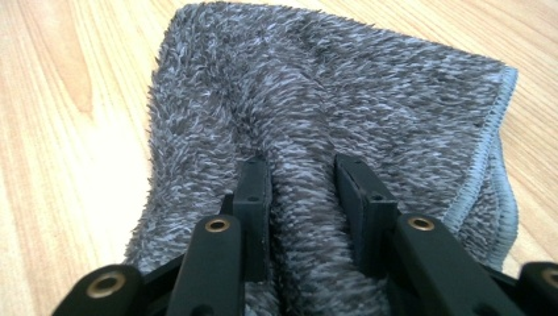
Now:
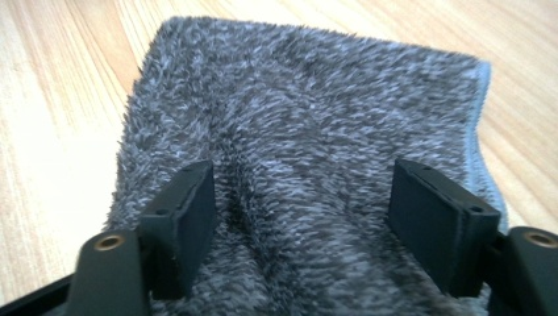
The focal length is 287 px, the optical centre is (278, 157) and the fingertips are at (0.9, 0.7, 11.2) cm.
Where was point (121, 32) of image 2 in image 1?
[75, 42]
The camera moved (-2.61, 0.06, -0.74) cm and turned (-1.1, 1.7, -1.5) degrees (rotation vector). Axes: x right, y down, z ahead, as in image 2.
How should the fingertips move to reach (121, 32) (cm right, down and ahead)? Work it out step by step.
Same point in image 1: (75, 42)
Lens distortion: small
With the camera's turn undone = (75, 42) rotated by (1.1, -1.7, 1.5) degrees = (63, 27)
Parallax in x = 63 - 121 = -58 px
Pixels from centre = 63 - 278 = -215 px
Depth = (focal length * move right - pixels from centre * move ahead) / parallax = (287 * (-2.61) - (-215) * (-0.74)) / (-58) = (-749.07 - 159.1) / (-58) = -908.17 / (-58) = 15.7 cm
Right of the camera = (x - centre x) * depth / focal length = (121 - 278) * 15.7 / 287 = -8.6 cm
Down from the camera = (y - centre y) * depth / focal length = (32 - 157) * 15.7 / 287 = -6.8 cm
Offset = (right, down, depth) - fingertips = (-8.6, -6.8, 15.7) - (0.9, 0.7, 11.2) = (-9.5, -7.5, 4.5) cm
If I closed now, would that point be between the fingertips? no
